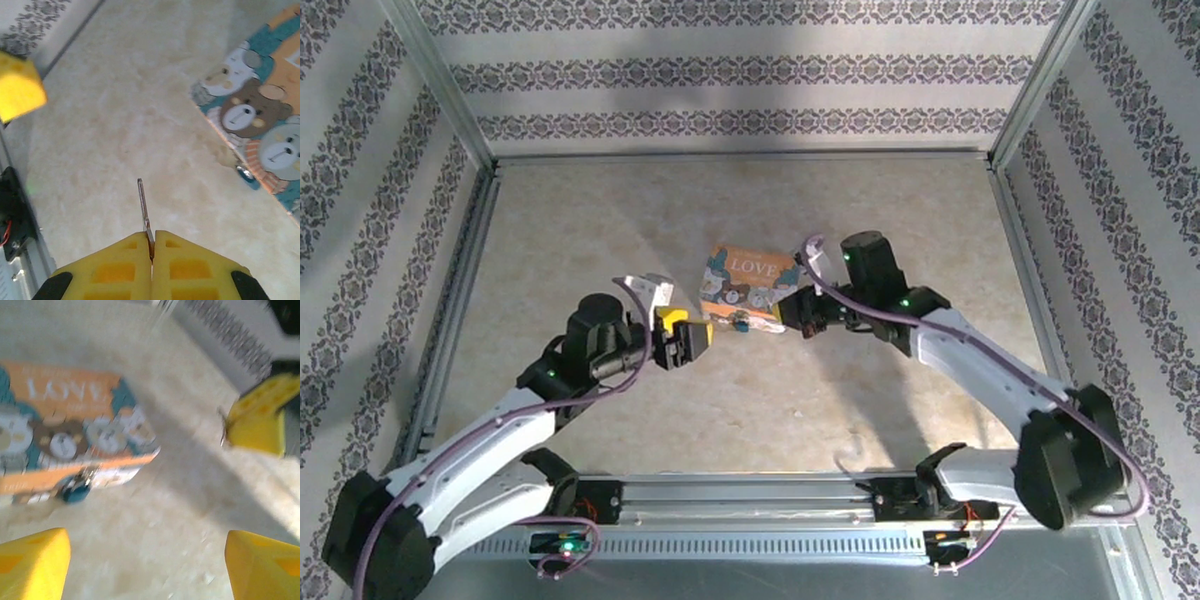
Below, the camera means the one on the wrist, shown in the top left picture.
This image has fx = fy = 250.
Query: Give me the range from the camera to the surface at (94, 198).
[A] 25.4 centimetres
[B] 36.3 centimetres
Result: [B]
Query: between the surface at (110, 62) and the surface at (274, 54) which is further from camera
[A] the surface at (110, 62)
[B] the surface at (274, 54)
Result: [A]
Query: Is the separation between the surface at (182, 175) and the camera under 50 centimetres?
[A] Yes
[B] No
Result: [A]
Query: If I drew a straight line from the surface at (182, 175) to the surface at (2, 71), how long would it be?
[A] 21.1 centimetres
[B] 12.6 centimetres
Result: [A]
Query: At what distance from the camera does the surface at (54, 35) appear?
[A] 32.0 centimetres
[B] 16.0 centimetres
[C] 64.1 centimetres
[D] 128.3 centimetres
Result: [C]
